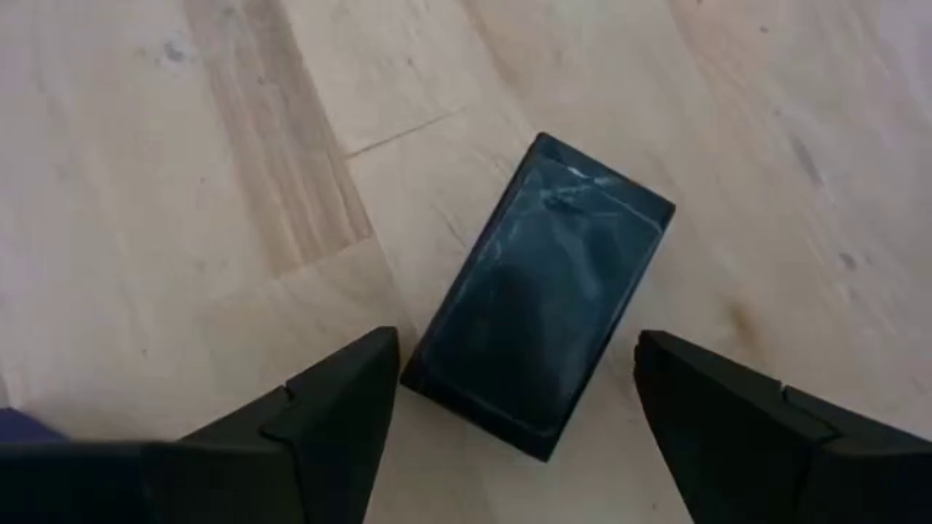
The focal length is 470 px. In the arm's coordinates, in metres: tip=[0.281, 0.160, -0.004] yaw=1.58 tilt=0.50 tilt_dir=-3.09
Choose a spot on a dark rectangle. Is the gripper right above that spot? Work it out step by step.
Dark rectangle: at (542, 291)
Going straight down, the gripper lands at: (513, 344)
Error right in the image ≈ 0.005 m
Error up in the image ≈ 0.011 m
Image right, in the arm's axes = (cos(yaw), sin(yaw)) = (cos(1.58), sin(1.58)) = (-0.009, 1.000)
Image up, in the arm's axes = (-sin(yaw), cos(yaw)) = (-1.000, -0.009)
Move = error right * image right + error up * image up = 0.005 * (-0.009, 1.000) + 0.011 * (-1.000, -0.009) = (-0.011, 0.005) m
Goal = tip + move = (0.281, 0.160) + (-0.011, 0.005) = (0.270, 0.165) m
Length of the move = sqrt((-0.011)^2 + 0.005^2) = 0.012 m
Lined up (within 0.02 m)? 0.012 < 0.02, so yes
